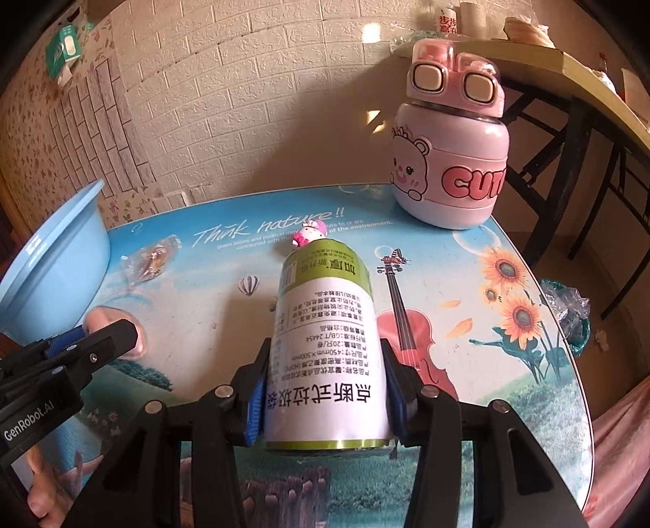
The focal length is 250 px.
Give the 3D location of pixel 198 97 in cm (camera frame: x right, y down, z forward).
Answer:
(-39.2, -55.9, 53.7)

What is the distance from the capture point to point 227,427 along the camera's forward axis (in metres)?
0.063

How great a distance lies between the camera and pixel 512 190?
0.713 metres

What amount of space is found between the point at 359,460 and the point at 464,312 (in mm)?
108

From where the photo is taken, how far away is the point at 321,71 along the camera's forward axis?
1.663ft

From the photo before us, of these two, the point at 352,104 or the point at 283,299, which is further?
the point at 352,104

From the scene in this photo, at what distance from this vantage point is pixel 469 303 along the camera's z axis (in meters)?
0.145

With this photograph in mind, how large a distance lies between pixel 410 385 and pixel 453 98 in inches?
6.86

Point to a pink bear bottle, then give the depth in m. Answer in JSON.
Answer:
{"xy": [451, 163], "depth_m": 0.148}

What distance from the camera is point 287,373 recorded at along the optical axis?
81mm

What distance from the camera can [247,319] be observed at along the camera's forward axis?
0.154 m

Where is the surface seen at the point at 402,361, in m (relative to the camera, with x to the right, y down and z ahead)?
(0.042, 0.045, 0.125)

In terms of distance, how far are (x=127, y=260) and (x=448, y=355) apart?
0.294m

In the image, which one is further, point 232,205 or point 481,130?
point 232,205

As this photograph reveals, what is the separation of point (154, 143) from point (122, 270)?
738 millimetres

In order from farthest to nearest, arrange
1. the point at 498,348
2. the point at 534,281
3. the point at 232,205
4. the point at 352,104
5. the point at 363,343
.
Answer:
the point at 352,104
the point at 232,205
the point at 534,281
the point at 498,348
the point at 363,343

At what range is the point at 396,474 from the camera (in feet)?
0.276

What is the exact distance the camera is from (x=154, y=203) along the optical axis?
82.5 centimetres
